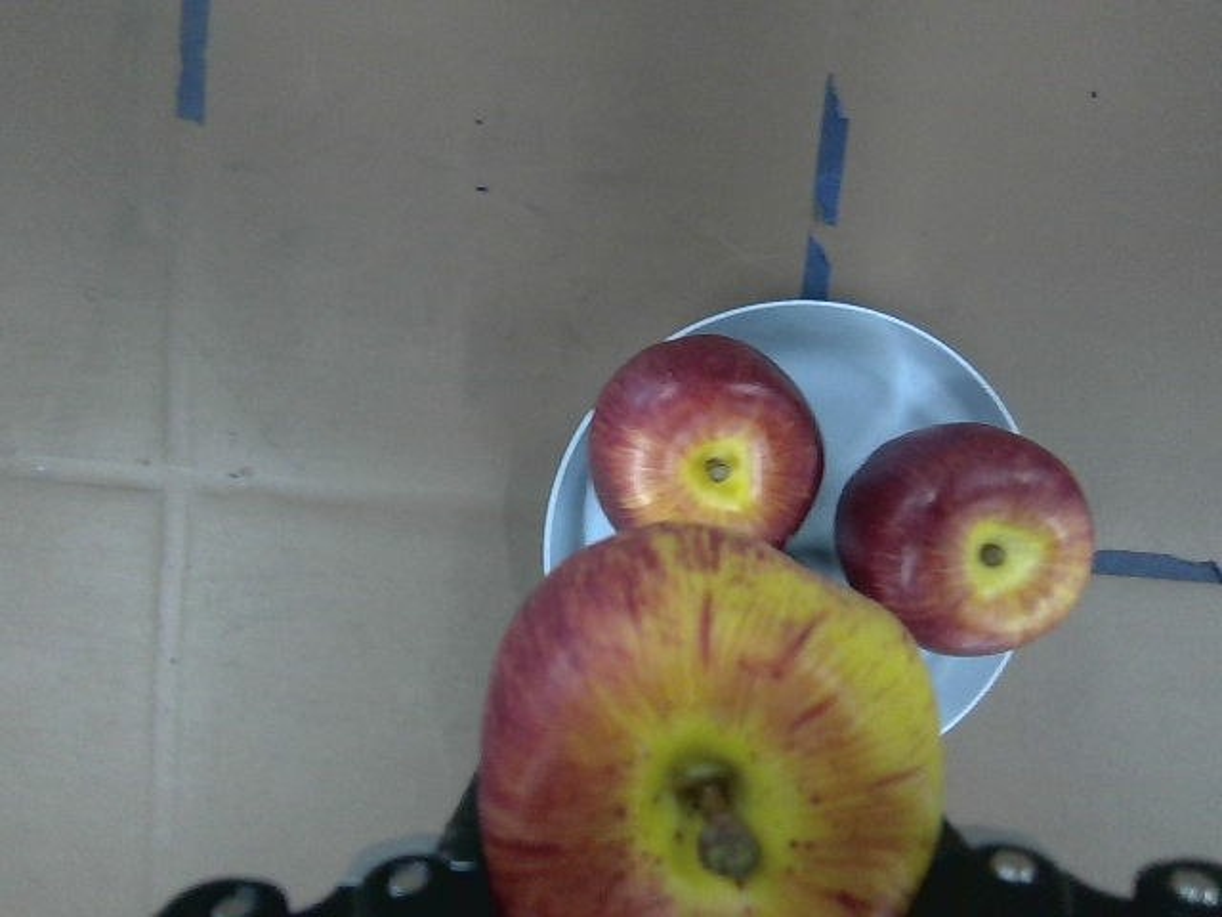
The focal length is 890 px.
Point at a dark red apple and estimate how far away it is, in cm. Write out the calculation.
Pixel: (965, 530)
Edges: (873, 453), (1066, 615)
Size in pixels = √((1066 − 873)² + (615 − 453)²) = 252 px
Actual size ≈ 7.7 cm
Depth = focal length × actual size / size in pixels = 890 × 7.7 / 252 = 27.2 cm
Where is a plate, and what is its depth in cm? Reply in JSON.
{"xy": [875, 377], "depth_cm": 33.0}
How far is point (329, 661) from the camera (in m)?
0.351
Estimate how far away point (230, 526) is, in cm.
34.4
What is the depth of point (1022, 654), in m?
0.353
